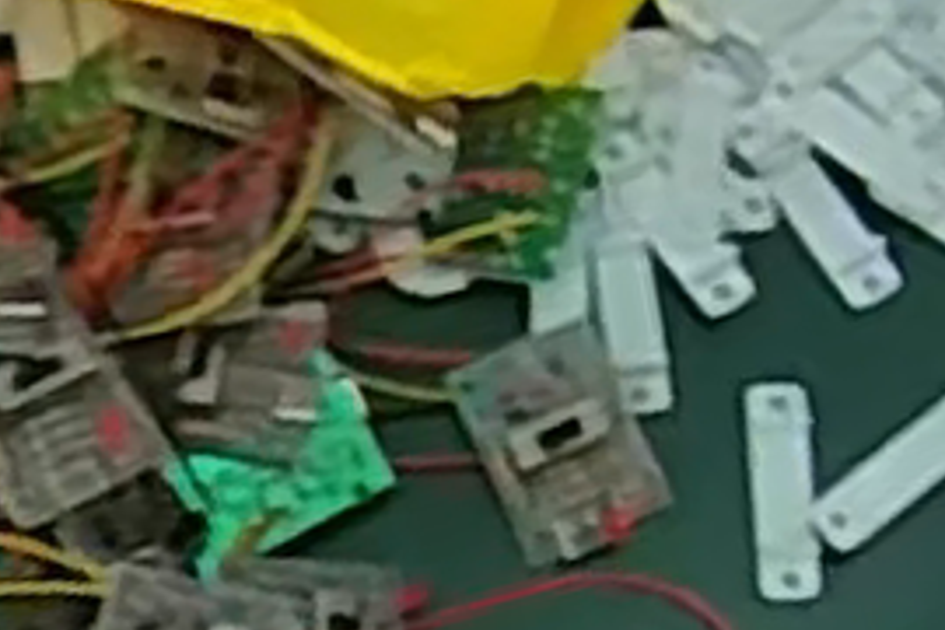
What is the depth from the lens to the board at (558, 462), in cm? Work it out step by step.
Opposite edges: (508, 342), (610, 550)
True size across the view ~ 3.8 cm
Apparent size = sqrt((610 - 508)**2 + (550 - 342)**2) = 232 px
Focal length ~ 2440 px
Distance = focal length * true size / apparent size = 2440 * 3.8 / 232 = 40.0 cm
